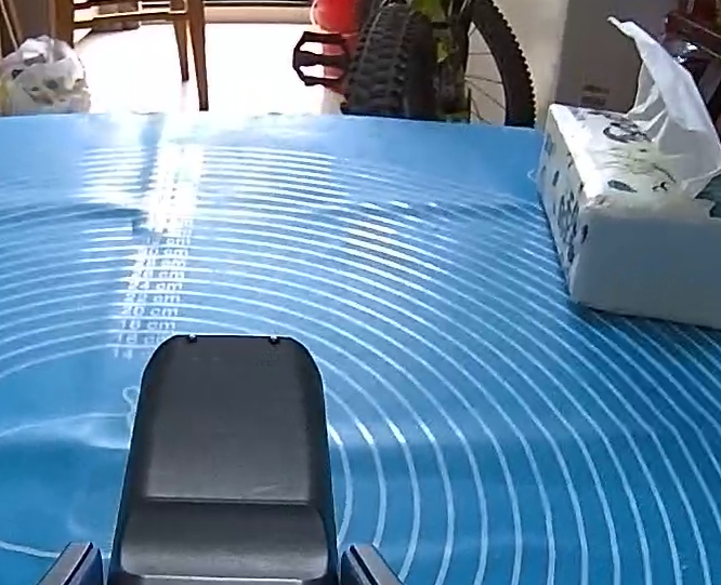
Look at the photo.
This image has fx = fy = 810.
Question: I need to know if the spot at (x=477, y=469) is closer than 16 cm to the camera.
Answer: no

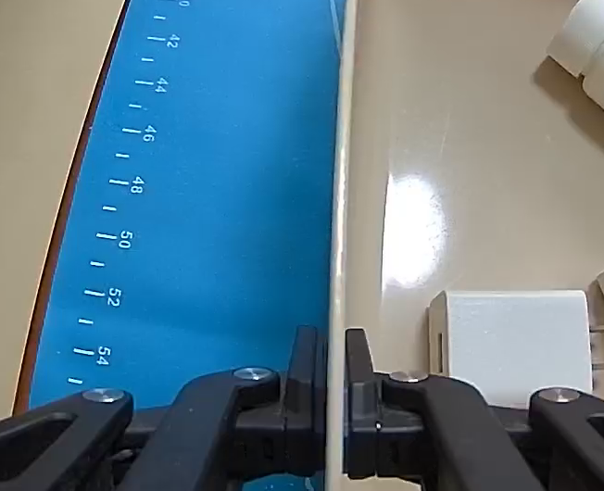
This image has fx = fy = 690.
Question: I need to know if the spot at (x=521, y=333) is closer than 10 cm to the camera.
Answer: no

